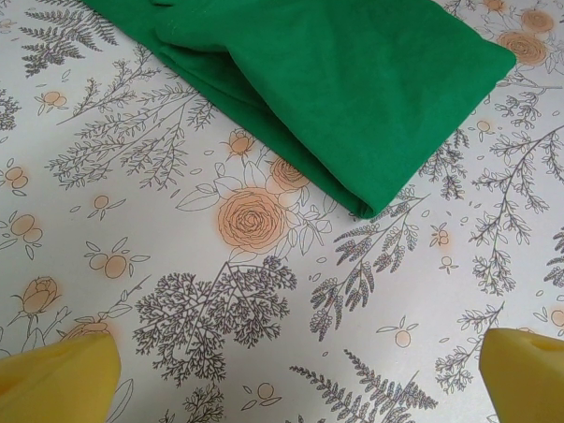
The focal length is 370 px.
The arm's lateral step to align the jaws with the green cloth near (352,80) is 3.5 cm right.
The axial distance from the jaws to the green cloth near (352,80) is 17.4 cm.
